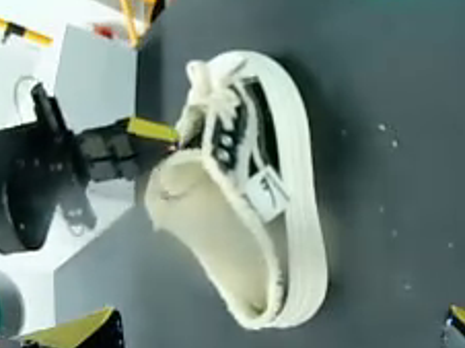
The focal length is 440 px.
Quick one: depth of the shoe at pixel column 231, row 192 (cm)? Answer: Approx. 31.2 centimeters
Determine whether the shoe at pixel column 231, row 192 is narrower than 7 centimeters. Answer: No
